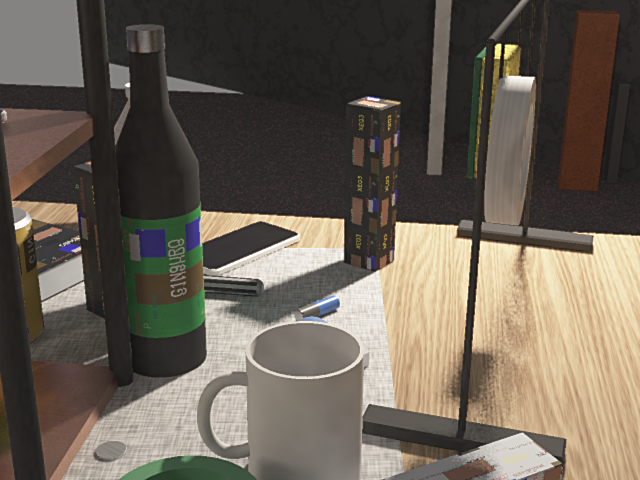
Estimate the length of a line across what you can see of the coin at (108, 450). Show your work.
Actual size ~ 2.2 cm
Opposite edges: (96, 453), (125, 448)
Size in pixels = sqrt((125 - 96)**2 + (453 - 448)**2) = 29 px
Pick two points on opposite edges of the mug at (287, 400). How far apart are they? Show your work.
Actual size ~ 11.5 cm
Opposite edges: (199, 400), (362, 400)
Size in pixels = 362 - 199 = 163 px
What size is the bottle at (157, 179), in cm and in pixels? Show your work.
Actual size ~ 30.4 cm
Opposite edges: (146, 24), (173, 375)
Size in pixels = sqrt((173 - 146)**2 + (375 - 24)**2) = 352 px
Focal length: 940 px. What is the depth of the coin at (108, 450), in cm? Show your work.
Distance = focal length * actual size / size in pixels = 940 * 2.2 / 29 = 71.3 cm
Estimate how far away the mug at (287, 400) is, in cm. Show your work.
Distance = focal length * actual size / size in pixels = 940 * 11.5 / 163 = 66.3 cm
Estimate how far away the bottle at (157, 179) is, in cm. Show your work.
Distance = focal length * actual size / size in pixels = 940 * 30.4 / 352 = 81.2 cm
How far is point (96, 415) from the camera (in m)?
0.769
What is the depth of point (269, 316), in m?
0.948
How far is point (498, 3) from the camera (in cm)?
411.9
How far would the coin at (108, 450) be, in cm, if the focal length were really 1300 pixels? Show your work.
Distance = focal length * actual size / size in pixels = 1300 * 2.2 / 29 = 98.6 cm
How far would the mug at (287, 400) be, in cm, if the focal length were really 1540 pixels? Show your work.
Distance = focal length * actual size / size in pixels = 1540 * 11.5 / 163 = 108.7 cm
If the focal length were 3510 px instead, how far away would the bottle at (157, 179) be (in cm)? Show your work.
Distance = focal length * actual size / size in pixels = 3510 * 30.4 / 352 = 303.1 cm
